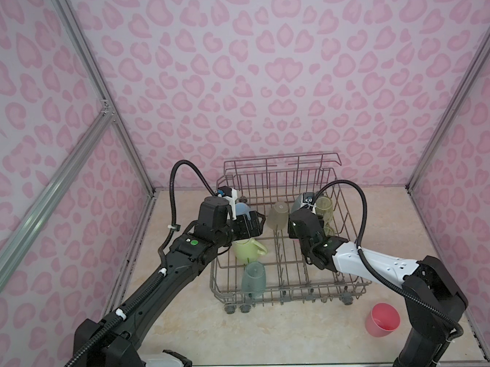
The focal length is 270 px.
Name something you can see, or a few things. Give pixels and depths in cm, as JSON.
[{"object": "left aluminium frame strut", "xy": [2, 269], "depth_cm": 54.2}]
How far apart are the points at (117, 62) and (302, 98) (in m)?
0.602
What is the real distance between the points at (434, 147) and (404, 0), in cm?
53.8
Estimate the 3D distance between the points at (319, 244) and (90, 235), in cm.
71.9
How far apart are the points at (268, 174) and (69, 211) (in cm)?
65.4
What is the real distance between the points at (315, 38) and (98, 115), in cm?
73.6
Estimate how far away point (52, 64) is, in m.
0.717
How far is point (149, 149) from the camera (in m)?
1.100
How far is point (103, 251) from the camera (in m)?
0.936
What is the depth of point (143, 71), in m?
0.880
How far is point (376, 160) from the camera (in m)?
1.161
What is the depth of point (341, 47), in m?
0.844
